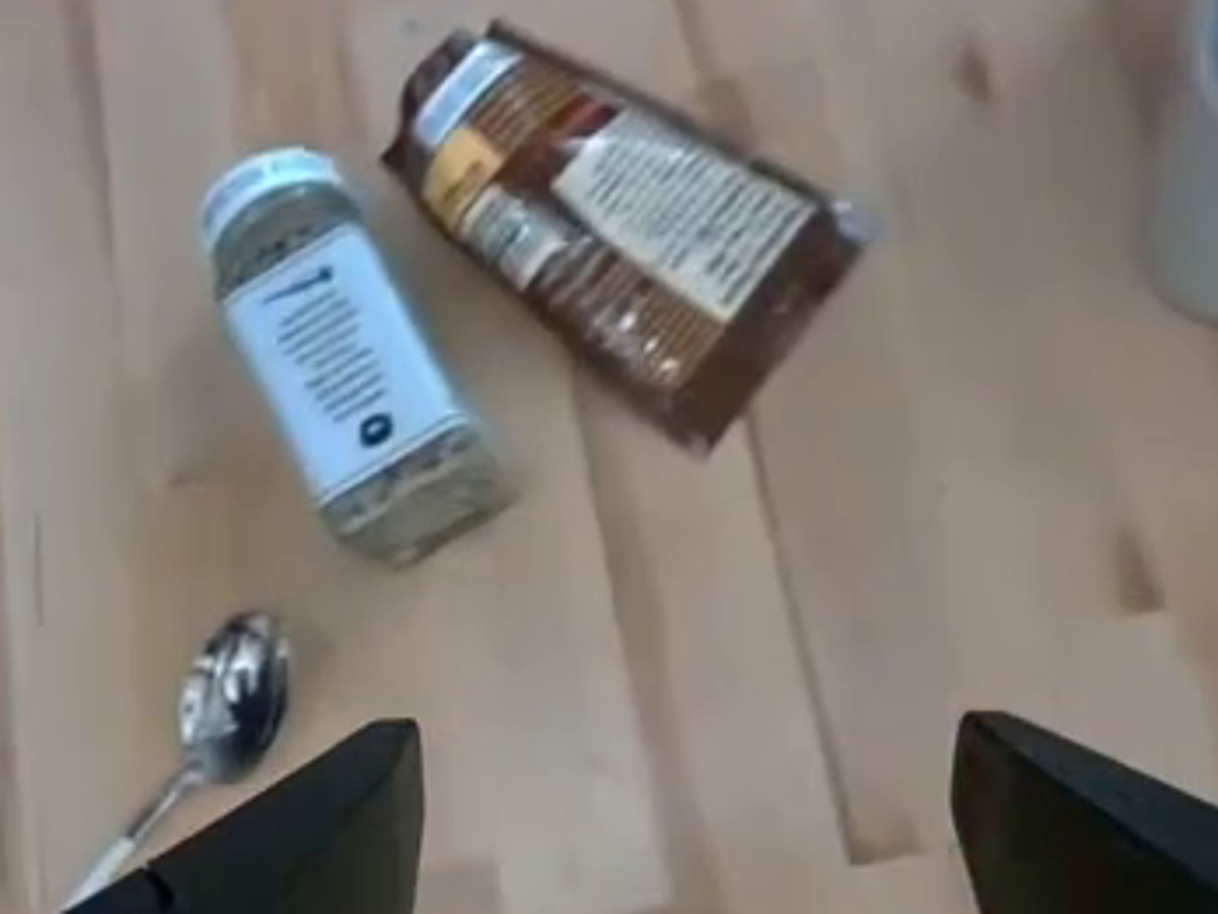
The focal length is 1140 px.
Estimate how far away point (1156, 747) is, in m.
0.266
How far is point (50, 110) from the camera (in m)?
0.370
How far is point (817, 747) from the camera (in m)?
0.281
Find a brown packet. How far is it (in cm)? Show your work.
Position in the image: (670, 246)
Edges: (422, 67), (792, 344)
Size in pixels = √((792 − 422)² + (344 − 67)²) = 462 px
Actual size ≈ 12.1 cm
Depth = focal length × actual size ÷ size in pixels = 1140 × 12.1 ÷ 462 = 29.9 cm
